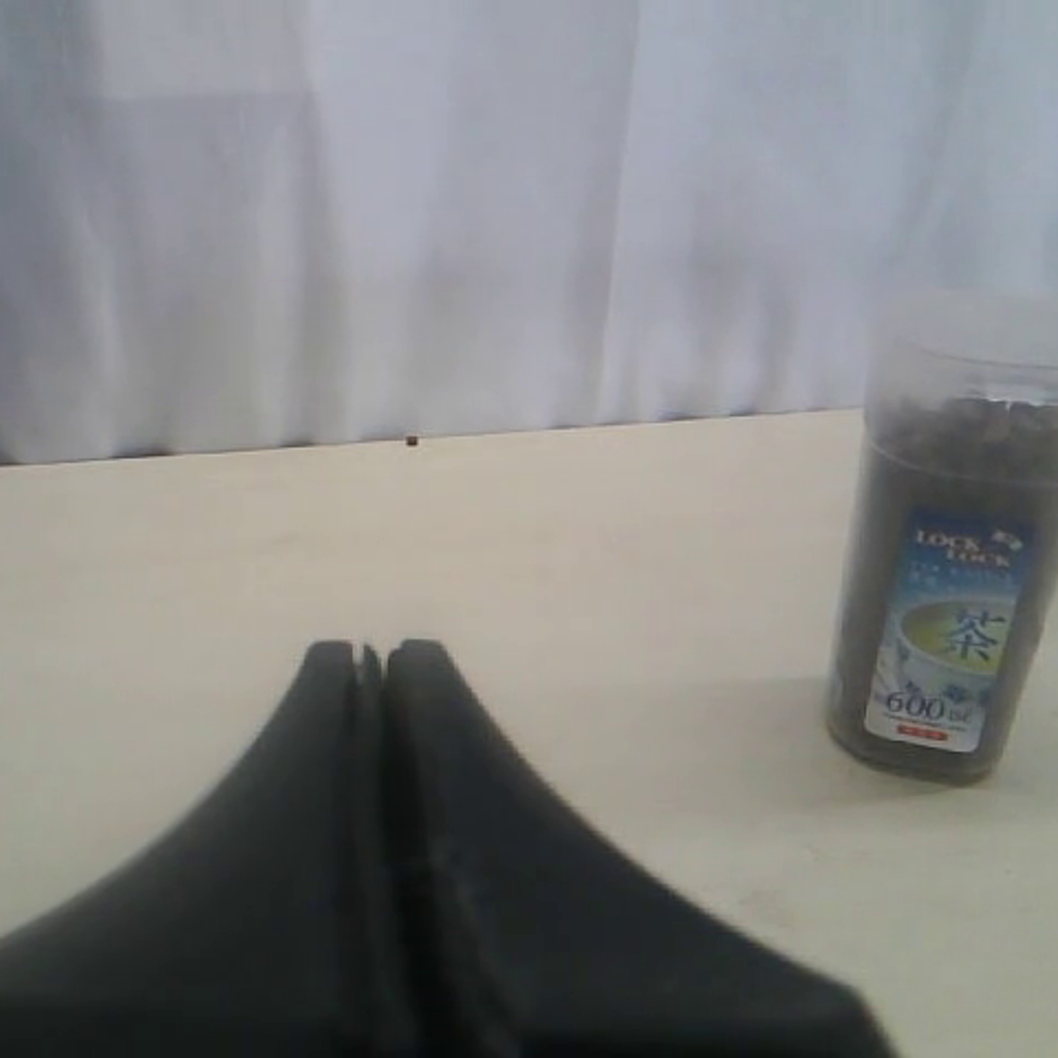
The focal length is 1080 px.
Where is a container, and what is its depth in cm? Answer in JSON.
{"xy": [984, 380], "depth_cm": 33.7}
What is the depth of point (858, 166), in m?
0.656
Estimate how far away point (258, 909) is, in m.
0.065
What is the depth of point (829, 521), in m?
0.591
